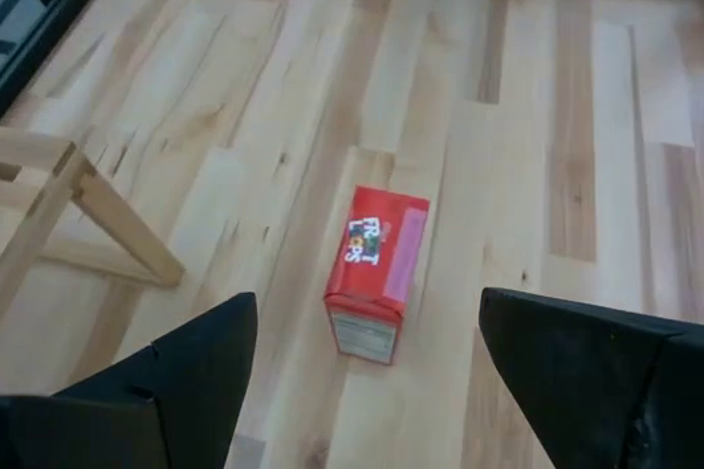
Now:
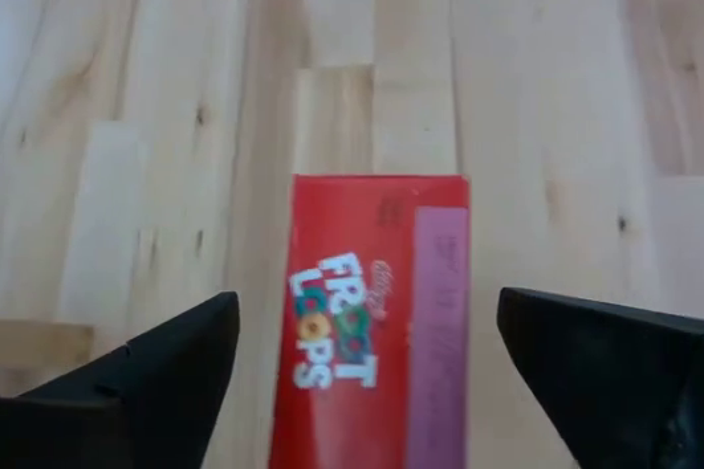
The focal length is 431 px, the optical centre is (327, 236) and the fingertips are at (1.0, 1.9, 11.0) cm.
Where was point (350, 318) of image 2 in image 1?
[371, 240]
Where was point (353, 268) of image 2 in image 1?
[376, 222]
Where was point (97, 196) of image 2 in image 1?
[205, 191]
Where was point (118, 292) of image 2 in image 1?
[207, 251]
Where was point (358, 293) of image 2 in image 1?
[376, 232]
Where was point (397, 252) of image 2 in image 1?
[395, 220]
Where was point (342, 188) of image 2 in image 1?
[377, 196]
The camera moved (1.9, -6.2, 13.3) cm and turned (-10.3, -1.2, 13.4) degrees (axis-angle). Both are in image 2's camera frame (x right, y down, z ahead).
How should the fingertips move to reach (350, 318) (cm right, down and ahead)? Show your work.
Match in image 1: (371, 240)
Lens distortion: small
Corrected for the turn = (371, 240) rotated by (10.3, 1.2, -13.4) degrees = (371, 151)
Shift in y = 151 - 318 = -167 px
Pixels from centre = 151 - 236 = -85 px
Depth = (focal length · move down - pixels from centre · move ahead) / shift = (431 · (-6.2) - (-85) · 13.3) / (-167) = (-2672.2 - (-1130.5)) / (-167) = -1541.7 / (-167) = 9.2 cm
Right of the camera = (x - centre x) · depth / focal length = (350 - 327) · 9.2 / 431 = 0.5 cm
Down from the camera = (y - centre y) · depth / focal length = (318 - 236) · 9.2 / 431 = 1.8 cm
Offset = (right, down, depth) - fingertips = (0.5, 1.8, 9.2) - (1.0, 1.9, 11.0) = (-0.5, -0.1, -1.8) cm
Would closing now pinch that exact spot? yes
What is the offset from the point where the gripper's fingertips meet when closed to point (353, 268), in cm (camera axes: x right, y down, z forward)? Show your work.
Match in image 1: (376, 222)
Lens distortion: small
Corrected for the turn = (376, 222) rotated by (10.3, 1.2, -13.4) degrees = (373, 131)
Shift in y = 131 - 268 = -137 px
Pixels from centre = 131 - 236 = -105 px
Depth = (focal length · move down - pixels from centre · move ahead) / shift = (431 · (-6.2) - (-105) · 13.3) / (-137) = (-2672.2 - (-1396.5)) / (-137) = -1275.7 / (-137) = 9.3 cm
Right of the camera = (x - centre x) · depth / focal length = (353 - 327) · 9.3 / 431 = 0.6 cm
Down from the camera = (y - centre y) · depth / focal length = (268 - 236) · 9.3 / 431 = 0.7 cm
Offset = (right, down, depth) - fingertips = (0.6, 0.7, 9.3) - (1.0, 1.9, 11.0) = (-0.4, -1.2, -1.7) cm
Would closing now pinch that exact spot? maybe
